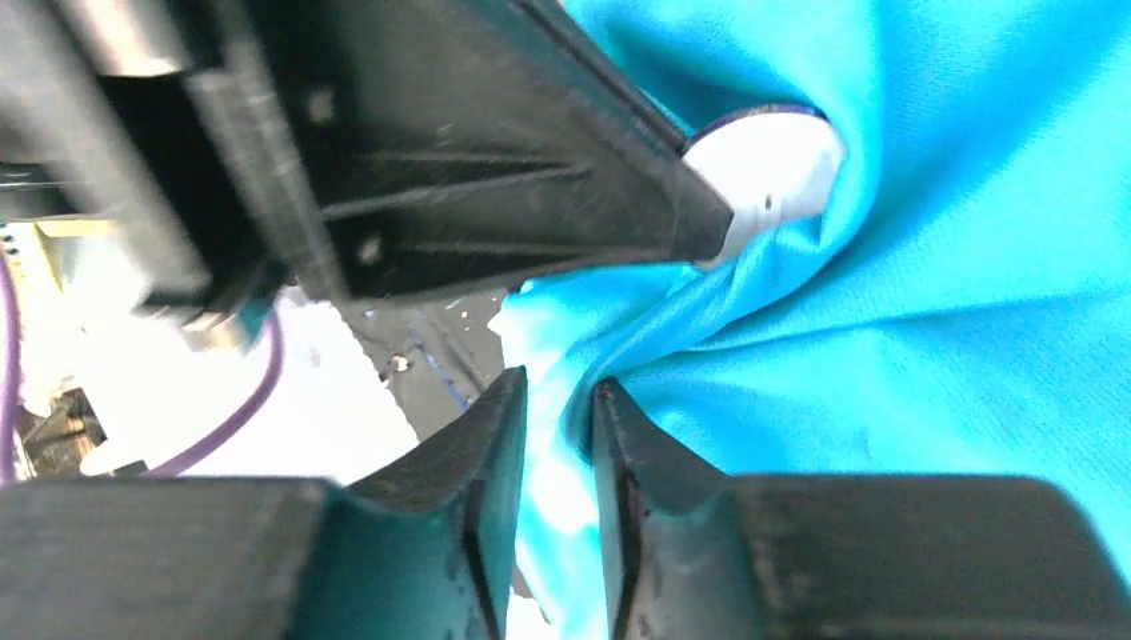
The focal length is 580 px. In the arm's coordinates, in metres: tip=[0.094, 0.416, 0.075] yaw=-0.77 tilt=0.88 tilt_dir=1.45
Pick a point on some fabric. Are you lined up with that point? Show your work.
Fabric: at (904, 340)
Spot straight below the gripper: (576, 379)
Gap right in the picture ≈ 0.072 m
Gap up in the picture ≈ 0.012 m
Picture right, in the arm's axes = (cos(yaw), sin(yaw)) = (cos(-0.77), sin(-0.77)) = (0.718, -0.696)
Picture up, in the arm's axes = (-sin(yaw), cos(yaw)) = (0.696, 0.718)
Move = gap right · picture right + gap up · picture up = 0.072 · (0.718, -0.696) + 0.012 · (0.696, 0.718) = (0.060, -0.041) m
New position = tip + move = (0.094, 0.416) + (0.060, -0.041) = (0.154, 0.375) m
Distance to move = √(0.060² + (-0.041)²) = 0.073 m
Lined up (within 0.02 m)? 0.073 ≥ 0.02, so no
